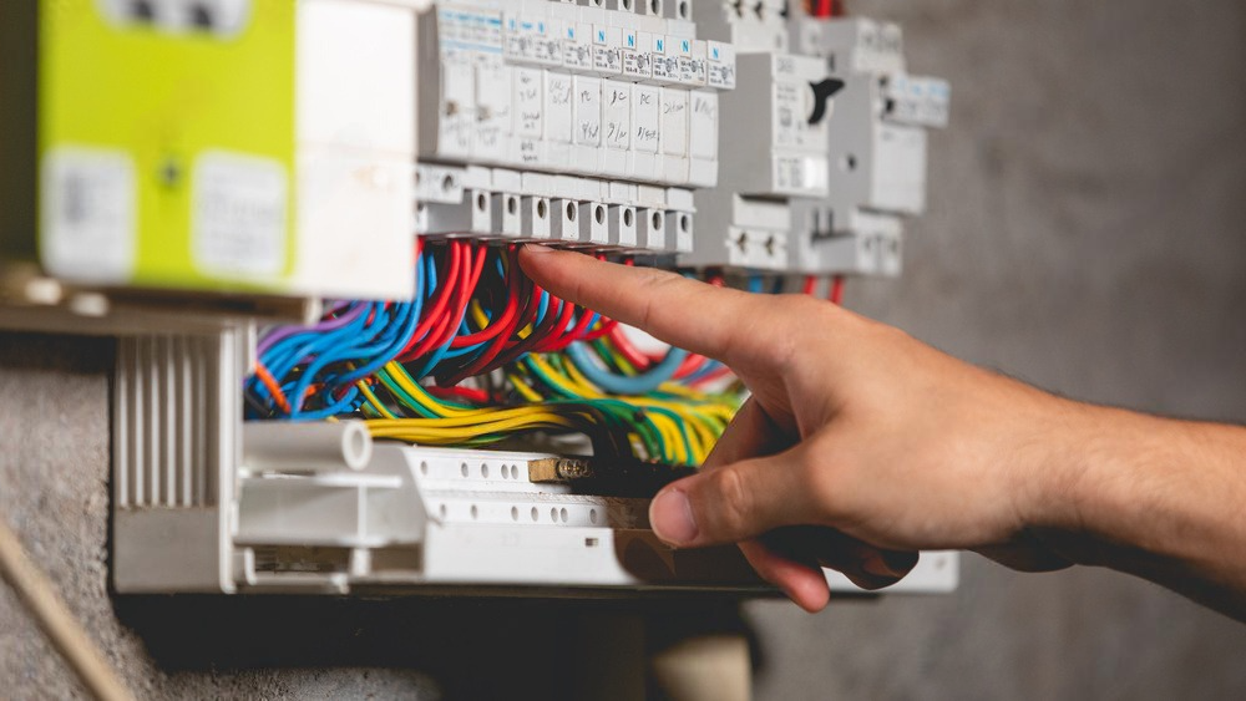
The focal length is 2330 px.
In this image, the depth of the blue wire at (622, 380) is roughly 900 mm.
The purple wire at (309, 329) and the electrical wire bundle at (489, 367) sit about 78 mm from each other.
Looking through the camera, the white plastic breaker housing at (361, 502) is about 698 mm away.
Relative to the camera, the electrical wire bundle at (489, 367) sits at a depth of 820 mm.
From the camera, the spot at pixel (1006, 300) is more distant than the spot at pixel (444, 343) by 356 mm.
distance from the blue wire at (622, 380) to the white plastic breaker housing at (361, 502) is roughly 219 mm
